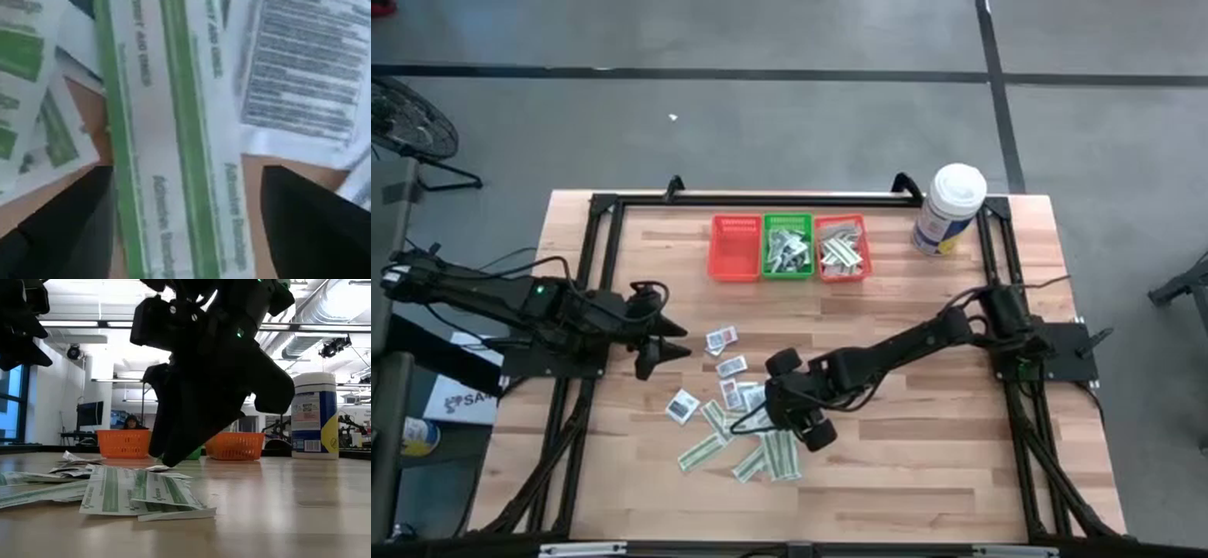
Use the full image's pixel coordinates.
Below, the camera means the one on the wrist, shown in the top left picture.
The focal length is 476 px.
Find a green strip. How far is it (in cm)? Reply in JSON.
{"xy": [182, 123], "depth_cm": 12.6}
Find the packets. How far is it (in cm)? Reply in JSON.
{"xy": [38, 57], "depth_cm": 11.5}
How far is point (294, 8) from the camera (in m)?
0.13
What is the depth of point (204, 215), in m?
0.13
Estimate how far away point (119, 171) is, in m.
0.12
